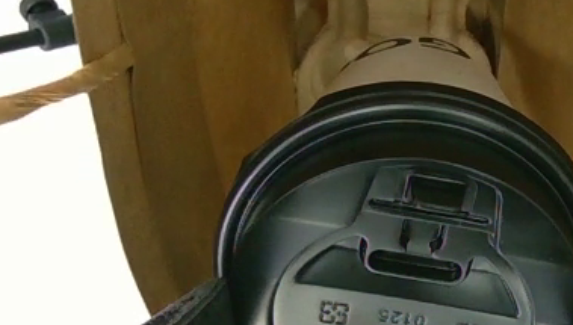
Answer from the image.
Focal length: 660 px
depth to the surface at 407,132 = 12.7 cm.
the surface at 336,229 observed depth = 13.0 cm.
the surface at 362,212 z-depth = 12.7 cm.
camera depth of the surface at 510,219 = 12.2 cm.
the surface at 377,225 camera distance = 12.8 cm.
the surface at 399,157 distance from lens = 12.0 cm.
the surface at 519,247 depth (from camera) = 12.4 cm.
